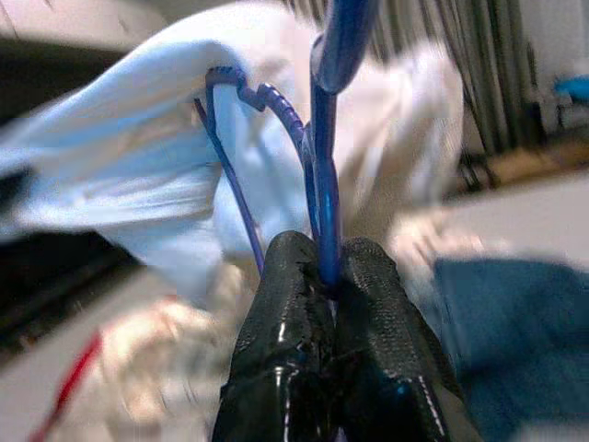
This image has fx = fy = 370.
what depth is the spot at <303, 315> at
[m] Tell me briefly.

Roughly 0.062 m from the viewpoint.

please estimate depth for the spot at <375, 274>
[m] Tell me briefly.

That's 0.074 m.

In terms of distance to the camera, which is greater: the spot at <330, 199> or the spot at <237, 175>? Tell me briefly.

The spot at <237, 175> is the farther one.

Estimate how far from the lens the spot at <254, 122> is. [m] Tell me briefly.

Approximately 0.141 m.

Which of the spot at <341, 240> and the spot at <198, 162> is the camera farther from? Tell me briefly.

The spot at <198, 162>, I'd say.

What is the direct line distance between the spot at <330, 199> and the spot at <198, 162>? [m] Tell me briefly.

Best guess: 0.126 m.

